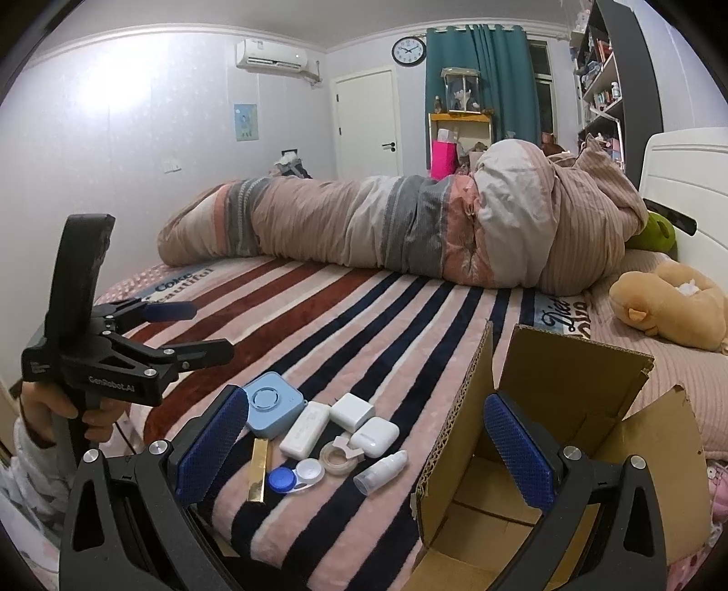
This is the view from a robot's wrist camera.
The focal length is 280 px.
In this picture, how far from the camera is the box at pixel 573,409 (millimeters)?
183 millimeters
Tell me how far into the scene pixel 240,124 sits, measured from the camera. In millimeters, please.
2133 millimeters
What's the z-distance of pixel 483,453 from the camera (millimeters)?
255 millimeters
Pixel 256,202 and pixel 309,298: which one is nearer to the camera?
pixel 309,298
